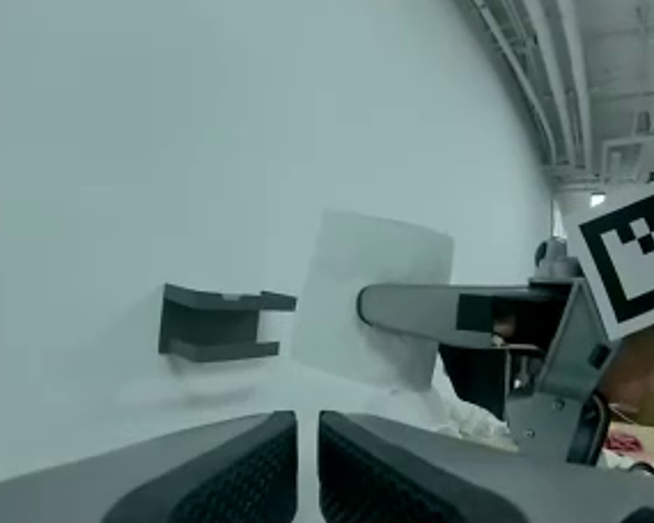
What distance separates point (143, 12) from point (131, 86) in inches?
4.67

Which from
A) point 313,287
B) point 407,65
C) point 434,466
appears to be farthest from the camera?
point 407,65

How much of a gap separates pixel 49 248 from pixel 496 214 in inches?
74.03

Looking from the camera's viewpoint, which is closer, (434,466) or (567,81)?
(434,466)

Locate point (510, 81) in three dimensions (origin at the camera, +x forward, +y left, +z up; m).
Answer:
(2.156, -1.330, 1.267)

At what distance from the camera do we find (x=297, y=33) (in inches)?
24.02

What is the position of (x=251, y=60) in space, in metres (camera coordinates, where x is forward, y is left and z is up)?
(0.534, 0.128, 0.347)

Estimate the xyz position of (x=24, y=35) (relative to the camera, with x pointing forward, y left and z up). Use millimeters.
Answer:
(275, 355, 264)

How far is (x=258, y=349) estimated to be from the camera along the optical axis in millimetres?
491

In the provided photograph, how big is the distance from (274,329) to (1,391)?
16.67 inches

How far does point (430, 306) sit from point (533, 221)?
3.14m

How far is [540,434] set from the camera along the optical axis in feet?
0.54

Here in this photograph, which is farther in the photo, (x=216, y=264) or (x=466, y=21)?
(x=466, y=21)

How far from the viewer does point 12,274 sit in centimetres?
30.3

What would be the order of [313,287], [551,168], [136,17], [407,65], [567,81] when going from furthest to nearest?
1. [551,168]
2. [567,81]
3. [407,65]
4. [136,17]
5. [313,287]

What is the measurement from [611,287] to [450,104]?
130.0cm

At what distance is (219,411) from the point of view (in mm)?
529

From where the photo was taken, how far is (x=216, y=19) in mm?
474

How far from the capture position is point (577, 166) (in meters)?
3.27

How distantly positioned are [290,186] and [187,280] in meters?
0.26

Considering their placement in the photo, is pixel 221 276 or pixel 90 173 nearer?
pixel 90 173

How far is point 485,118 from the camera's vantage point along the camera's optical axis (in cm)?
160.3

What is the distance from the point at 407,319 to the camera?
0.629 ft
